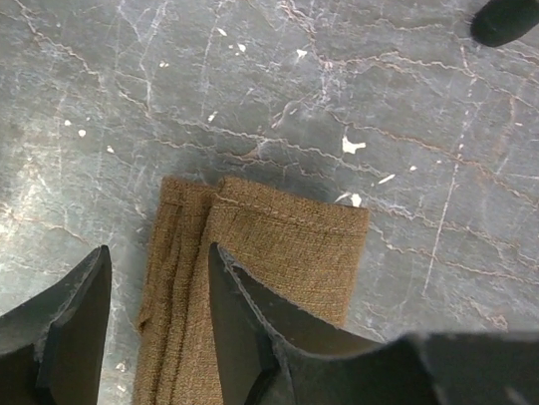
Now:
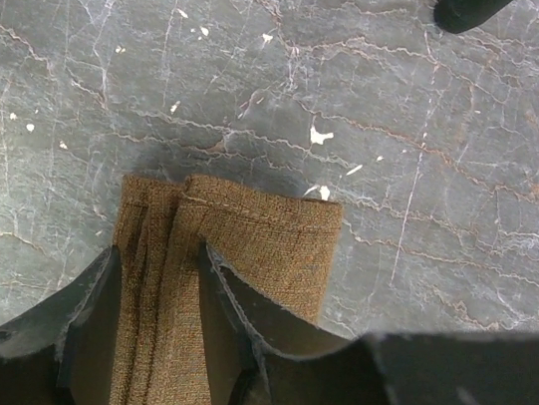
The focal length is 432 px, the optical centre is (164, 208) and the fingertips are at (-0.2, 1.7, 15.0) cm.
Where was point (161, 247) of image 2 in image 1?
[193, 243]
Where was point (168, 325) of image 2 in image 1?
[198, 317]
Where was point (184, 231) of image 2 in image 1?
[216, 230]
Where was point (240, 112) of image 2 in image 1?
[274, 122]
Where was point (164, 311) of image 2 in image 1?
[195, 303]
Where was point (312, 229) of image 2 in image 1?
[338, 231]
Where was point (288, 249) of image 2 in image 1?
[314, 250]
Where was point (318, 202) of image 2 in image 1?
[344, 206]
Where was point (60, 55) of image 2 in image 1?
[110, 69]
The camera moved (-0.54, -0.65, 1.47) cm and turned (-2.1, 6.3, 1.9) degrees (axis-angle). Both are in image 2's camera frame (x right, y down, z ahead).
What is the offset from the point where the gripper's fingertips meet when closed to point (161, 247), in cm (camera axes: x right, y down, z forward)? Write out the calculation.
In image 1: (193, 243)
Lens distortion: small
Corrected for the turn = (193, 243) rotated by (2.1, -6.3, -1.9) degrees = (146, 227)
Shift in y = 227 - 247 = -20 px
Pixels from centre = 227 - 208 = 19 px
Depth = (focal length * move down - pixels from centre * move ahead) / shift = (432 * (-0.65) - 19 * 1.47) / (-20) = (-280.8 - 27.93) / (-20) = -308.73 / (-20) = 15.4 cm
Right of the camera = (x - centre x) * depth / focal length = (161 - 164) * 15.4 / 432 = -0.1 cm
Down from the camera = (y - centre y) * depth / focal length = (247 - 208) * 15.4 / 432 = 1.4 cm
From the fingertips = (right, down, depth) - fingertips = (-0.1, 1.4, 15.4) - (-0.2, 1.7, 15.0) = (0.1, -0.3, 0.4) cm
Would the fingertips close on that exact spot? yes
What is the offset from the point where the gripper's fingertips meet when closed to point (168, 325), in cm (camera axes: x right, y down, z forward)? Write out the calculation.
In image 1: (198, 317)
Lens distortion: small
Corrected for the turn = (198, 317) rotated by (2.1, -6.3, -1.9) degrees = (154, 300)
Shift in y = 300 - 325 = -25 px
Pixels from centre = 300 - 208 = 92 px
Depth = (focal length * move down - pixels from centre * move ahead) / shift = (432 * (-0.65) - 92 * 1.47) / (-25) = (-280.8 - 135.24) / (-25) = -416.04 / (-25) = 16.6 cm
Right of the camera = (x - centre x) * depth / focal length = (168 - 164) * 16.6 / 432 = 0.2 cm
Down from the camera = (y - centre y) * depth / focal length = (325 - 208) * 16.6 / 432 = 4.5 cm
From the fingertips = (right, down, depth) - fingertips = (0.2, 4.5, 16.6) - (-0.2, 1.7, 15.0) = (0.4, 2.8, 1.6) cm
Would the fingertips close on that exact spot? no
